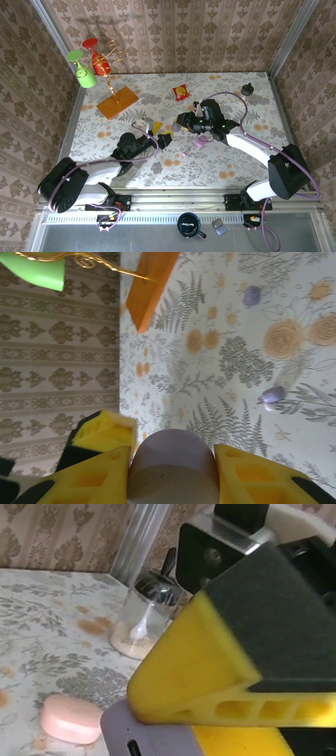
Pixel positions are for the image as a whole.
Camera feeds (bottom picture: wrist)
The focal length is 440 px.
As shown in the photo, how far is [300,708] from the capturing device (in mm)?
131

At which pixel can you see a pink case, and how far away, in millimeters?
(73,719), 378 millimeters

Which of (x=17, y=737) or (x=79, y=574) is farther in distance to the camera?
(x=79, y=574)

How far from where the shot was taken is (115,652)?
58.4 cm

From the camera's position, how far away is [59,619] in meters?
0.596

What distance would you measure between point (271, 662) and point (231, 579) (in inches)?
1.24

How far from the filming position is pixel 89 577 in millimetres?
805

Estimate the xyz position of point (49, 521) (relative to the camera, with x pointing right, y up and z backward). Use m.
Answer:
(-0.191, 0.173, -0.710)

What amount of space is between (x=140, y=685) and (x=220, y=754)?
0.161ft

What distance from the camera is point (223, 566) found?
8.22 inches

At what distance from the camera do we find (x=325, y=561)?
15.5 cm

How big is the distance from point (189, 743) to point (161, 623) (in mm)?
462

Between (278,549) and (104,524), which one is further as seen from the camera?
(104,524)

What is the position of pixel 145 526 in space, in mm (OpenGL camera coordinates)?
(-45, 195, -860)

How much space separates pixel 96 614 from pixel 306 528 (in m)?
0.506

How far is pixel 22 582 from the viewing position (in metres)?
0.653

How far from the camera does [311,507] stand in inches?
28.03

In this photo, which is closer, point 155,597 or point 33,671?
point 33,671
